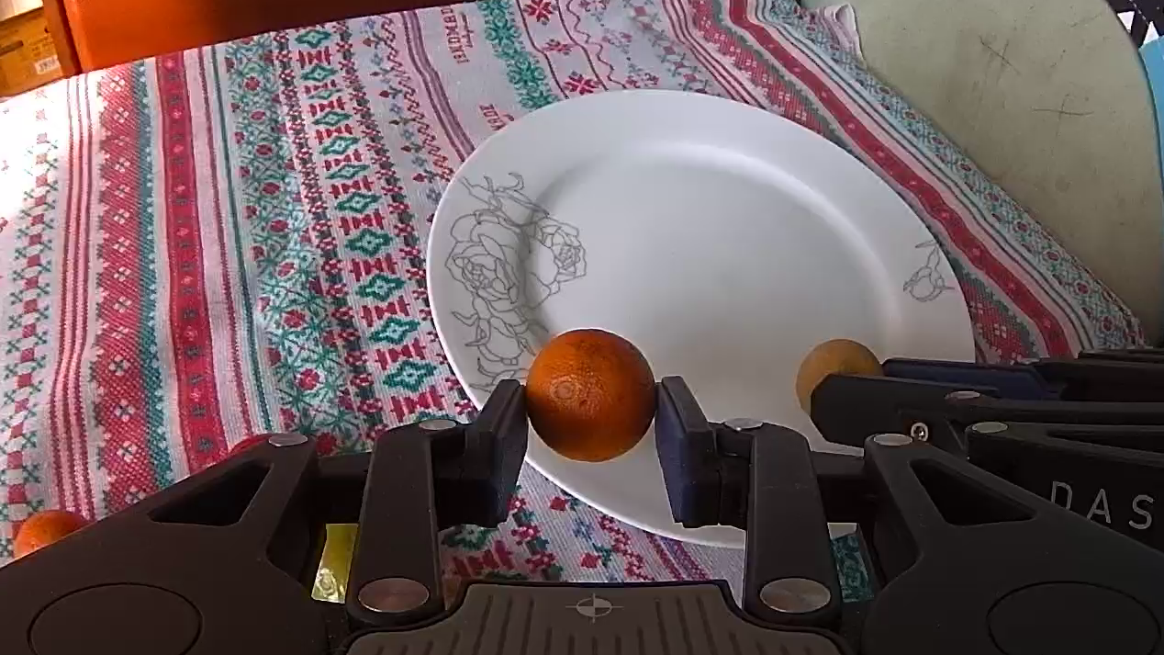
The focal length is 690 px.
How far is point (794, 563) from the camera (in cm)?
6.6
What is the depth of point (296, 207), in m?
0.238
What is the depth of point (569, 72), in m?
0.326
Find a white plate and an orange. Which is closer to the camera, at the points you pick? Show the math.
White plate: pixel (699, 228), depth ~ 26.5 cm
Orange: pixel (592, 389), depth ~ 13.9 cm
Comparison: 13.9 < 26.5
Answer: orange
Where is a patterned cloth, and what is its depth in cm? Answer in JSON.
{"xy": [117, 274], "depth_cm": 20.5}
